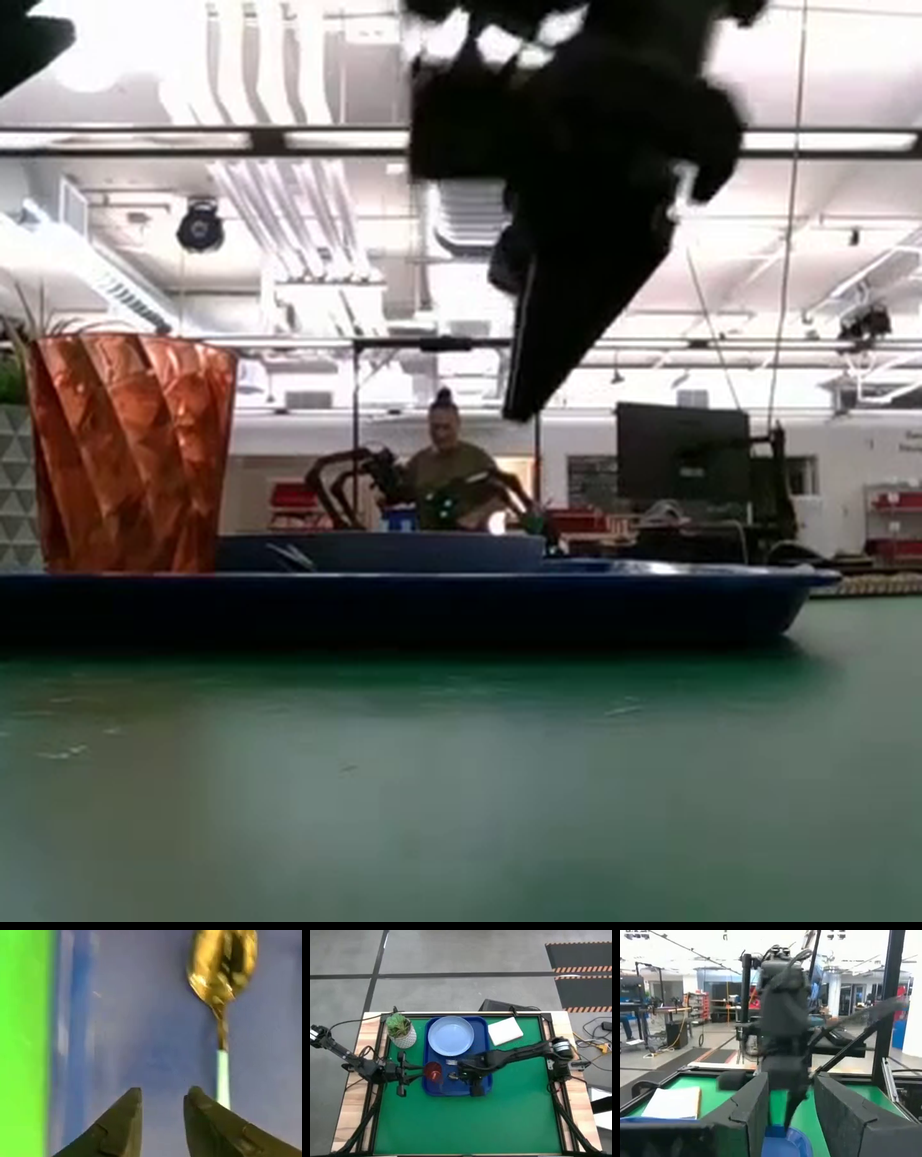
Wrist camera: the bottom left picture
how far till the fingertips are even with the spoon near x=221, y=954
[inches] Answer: Measured along the approach axis, the fingertips are short of the spoon near x=221, y=954 by 3.2 in.
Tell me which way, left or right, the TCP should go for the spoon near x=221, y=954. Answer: Aligning the TCP with the spoon near x=221, y=954 requires a shift to the right.
